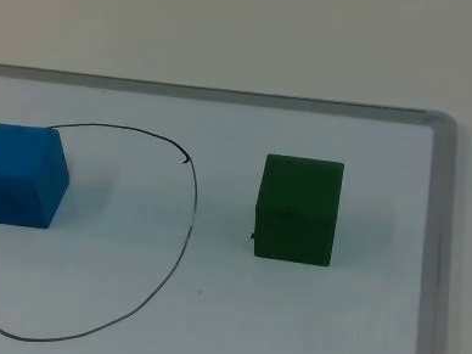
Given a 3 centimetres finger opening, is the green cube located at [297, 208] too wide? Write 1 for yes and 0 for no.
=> 1
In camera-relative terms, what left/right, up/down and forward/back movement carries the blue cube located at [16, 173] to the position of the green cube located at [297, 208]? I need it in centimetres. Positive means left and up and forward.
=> [-17.6, -2.4, -3.0]
